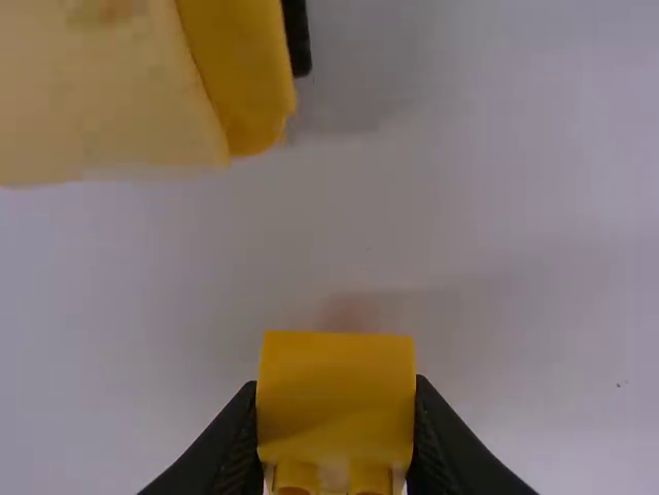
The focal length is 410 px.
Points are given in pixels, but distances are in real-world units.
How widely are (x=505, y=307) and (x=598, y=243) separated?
1.05 inches

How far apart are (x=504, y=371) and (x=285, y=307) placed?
6.6cm

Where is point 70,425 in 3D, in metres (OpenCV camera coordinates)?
(-0.075, 0.050, 0.115)

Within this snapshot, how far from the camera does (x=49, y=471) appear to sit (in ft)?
0.406

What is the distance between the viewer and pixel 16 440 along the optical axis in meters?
0.117

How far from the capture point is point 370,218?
0.298 feet

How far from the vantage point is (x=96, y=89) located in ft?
0.145

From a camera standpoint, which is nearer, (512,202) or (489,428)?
(512,202)

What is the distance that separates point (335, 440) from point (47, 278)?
75mm

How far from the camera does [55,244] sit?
0.294 feet

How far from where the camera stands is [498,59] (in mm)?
77

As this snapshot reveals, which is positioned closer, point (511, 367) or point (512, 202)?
point (512, 202)

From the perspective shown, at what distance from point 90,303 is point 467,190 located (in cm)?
9.3

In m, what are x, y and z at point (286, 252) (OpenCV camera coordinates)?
(-0.010, 0.000, 0.094)

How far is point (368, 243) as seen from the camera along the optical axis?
9.4 cm

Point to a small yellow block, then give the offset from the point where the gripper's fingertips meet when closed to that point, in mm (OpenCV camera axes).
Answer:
(336,376), offset (0, -10, -15)

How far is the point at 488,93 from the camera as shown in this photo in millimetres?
80

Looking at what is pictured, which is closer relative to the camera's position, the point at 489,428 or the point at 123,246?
the point at 123,246
